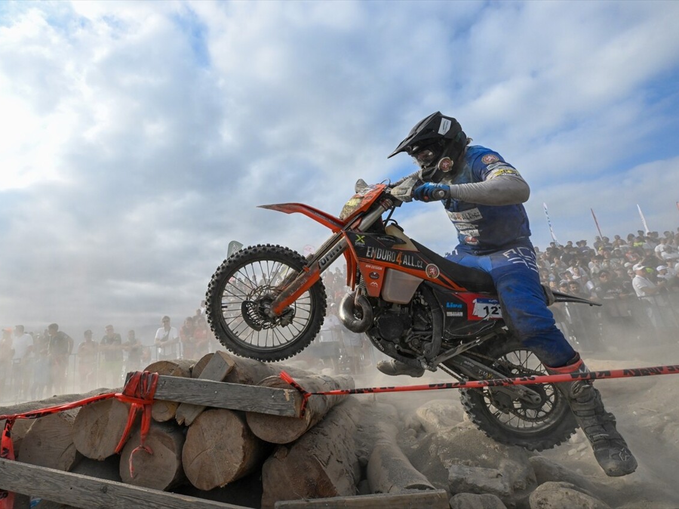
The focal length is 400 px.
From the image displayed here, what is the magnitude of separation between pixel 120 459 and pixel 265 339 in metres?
1.41

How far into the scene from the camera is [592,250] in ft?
41.5

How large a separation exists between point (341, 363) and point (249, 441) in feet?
28.8

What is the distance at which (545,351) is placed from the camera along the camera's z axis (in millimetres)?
3100

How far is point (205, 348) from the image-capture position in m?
12.0

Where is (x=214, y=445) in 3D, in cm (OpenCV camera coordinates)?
(-77, 117, 242)

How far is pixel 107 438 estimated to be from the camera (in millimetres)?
2532

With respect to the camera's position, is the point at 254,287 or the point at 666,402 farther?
the point at 666,402

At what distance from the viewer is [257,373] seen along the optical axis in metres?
3.01

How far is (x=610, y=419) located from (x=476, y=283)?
138cm

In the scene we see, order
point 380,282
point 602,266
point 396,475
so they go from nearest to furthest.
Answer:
point 396,475 → point 380,282 → point 602,266

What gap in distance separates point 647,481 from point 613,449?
2.14 ft

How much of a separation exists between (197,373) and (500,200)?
2.61 meters

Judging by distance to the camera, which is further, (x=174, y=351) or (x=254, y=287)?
(x=174, y=351)

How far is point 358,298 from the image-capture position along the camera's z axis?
135 inches

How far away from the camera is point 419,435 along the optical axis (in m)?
4.53

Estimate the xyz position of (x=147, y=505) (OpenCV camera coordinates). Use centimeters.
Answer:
(-103, 135, 212)

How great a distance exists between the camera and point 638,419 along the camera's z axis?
4.80m

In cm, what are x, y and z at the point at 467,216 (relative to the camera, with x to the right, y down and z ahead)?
(115, -34, 365)

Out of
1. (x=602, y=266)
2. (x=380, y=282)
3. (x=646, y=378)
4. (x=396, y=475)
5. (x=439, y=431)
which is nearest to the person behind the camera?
(x=396, y=475)

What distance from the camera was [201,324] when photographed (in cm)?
1240

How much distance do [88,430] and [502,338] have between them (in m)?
3.25

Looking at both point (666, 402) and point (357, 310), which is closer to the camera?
point (357, 310)
